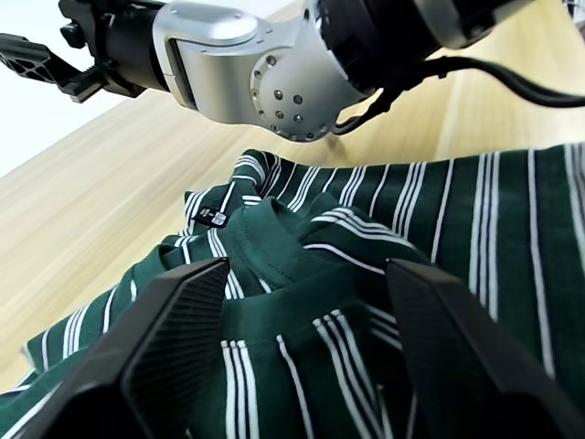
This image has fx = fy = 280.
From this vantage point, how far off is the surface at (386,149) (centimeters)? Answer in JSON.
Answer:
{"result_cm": 23.0}
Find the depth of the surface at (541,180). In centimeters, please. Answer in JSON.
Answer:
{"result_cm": 14.9}
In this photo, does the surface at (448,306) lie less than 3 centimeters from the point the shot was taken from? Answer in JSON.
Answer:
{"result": false}
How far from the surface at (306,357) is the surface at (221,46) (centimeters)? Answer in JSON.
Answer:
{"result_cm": 16.7}
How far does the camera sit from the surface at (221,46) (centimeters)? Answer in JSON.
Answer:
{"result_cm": 15.3}
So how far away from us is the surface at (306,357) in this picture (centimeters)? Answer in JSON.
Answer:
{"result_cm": 11.7}
